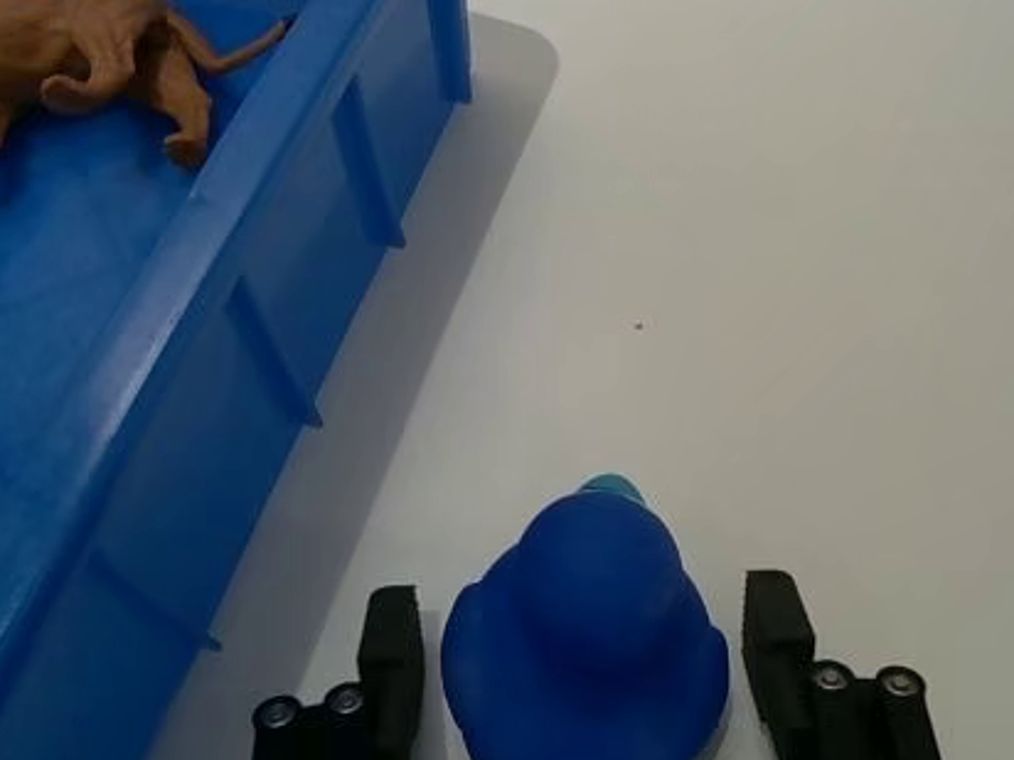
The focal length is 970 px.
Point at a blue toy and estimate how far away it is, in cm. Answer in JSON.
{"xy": [586, 657], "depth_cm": 14.0}
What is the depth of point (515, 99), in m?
0.248
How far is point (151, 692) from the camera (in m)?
0.162
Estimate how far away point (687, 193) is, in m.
0.233
